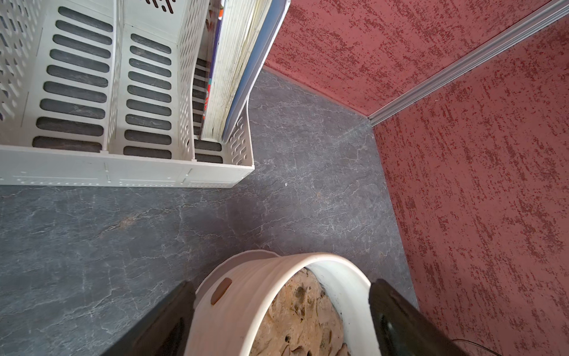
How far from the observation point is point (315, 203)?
464 millimetres

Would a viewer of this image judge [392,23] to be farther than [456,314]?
No

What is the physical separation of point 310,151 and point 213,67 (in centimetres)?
33.2

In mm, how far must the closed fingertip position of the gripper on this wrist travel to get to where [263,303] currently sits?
72

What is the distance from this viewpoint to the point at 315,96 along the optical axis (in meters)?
0.596

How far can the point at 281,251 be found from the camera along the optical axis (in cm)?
37.2

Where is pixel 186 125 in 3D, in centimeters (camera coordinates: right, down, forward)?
(-13.0, -6.6, 27.2)

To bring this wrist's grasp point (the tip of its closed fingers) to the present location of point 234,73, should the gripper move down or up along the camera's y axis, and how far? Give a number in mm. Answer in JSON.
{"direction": "up", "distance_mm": 159}

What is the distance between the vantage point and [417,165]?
0.690 metres

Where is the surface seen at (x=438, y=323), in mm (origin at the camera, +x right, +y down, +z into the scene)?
(474, 416, 604)

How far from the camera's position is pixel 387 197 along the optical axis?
0.675 metres

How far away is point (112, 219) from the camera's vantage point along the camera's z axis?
0.245m

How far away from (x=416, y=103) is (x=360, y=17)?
16.06 inches

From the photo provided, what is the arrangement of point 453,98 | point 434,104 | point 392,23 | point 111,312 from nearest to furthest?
point 111,312 < point 392,23 < point 453,98 < point 434,104

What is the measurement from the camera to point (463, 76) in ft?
2.000

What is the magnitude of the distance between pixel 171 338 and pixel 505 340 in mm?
798

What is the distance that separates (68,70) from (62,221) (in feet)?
0.610

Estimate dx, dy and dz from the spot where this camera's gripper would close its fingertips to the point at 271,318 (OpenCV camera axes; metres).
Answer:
(-0.012, 0.088, 0.113)

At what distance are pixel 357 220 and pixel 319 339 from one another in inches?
13.77

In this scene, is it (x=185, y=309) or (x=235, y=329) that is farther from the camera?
(x=235, y=329)

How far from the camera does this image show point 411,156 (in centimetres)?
70.8

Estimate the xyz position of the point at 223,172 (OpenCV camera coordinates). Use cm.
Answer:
(-8.0, -0.6, 27.4)

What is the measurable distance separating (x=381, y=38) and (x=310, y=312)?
0.588 m

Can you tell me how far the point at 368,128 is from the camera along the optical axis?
0.748 metres

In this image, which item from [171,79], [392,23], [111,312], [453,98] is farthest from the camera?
[453,98]

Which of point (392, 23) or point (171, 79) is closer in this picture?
point (171, 79)

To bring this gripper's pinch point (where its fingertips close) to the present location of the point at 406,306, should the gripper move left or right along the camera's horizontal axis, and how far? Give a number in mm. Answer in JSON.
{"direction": "right", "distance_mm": 46}
